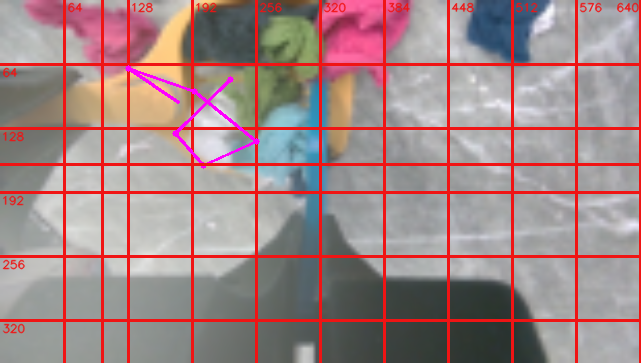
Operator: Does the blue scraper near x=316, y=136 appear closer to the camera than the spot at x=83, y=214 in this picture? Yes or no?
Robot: Yes.
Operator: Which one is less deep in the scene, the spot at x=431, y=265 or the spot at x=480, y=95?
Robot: The spot at x=480, y=95.
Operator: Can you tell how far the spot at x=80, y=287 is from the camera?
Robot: 1.3 inches.
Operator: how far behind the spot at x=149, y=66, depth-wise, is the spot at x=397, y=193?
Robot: 3.5 inches.
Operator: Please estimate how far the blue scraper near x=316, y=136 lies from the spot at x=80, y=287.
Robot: 3.6 inches.
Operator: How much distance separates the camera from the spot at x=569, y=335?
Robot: 11.9 inches.
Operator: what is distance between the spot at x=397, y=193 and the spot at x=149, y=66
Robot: 7.1 inches.
